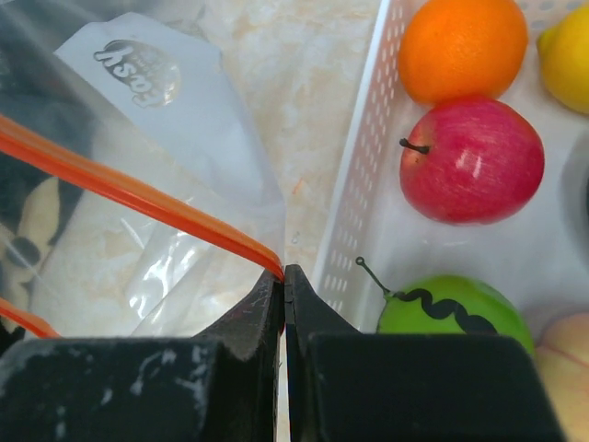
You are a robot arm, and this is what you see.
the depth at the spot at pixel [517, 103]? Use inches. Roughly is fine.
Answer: ~10 inches.
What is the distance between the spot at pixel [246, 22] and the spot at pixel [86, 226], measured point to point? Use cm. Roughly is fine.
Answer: ~27 centimeters.
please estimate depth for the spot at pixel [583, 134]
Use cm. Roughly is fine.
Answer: ~24 centimeters.
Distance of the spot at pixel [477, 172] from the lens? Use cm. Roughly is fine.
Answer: ~20 centimeters.
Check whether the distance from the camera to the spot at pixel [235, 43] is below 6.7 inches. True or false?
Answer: False.
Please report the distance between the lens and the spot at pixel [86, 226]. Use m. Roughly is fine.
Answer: ~0.37 meters.
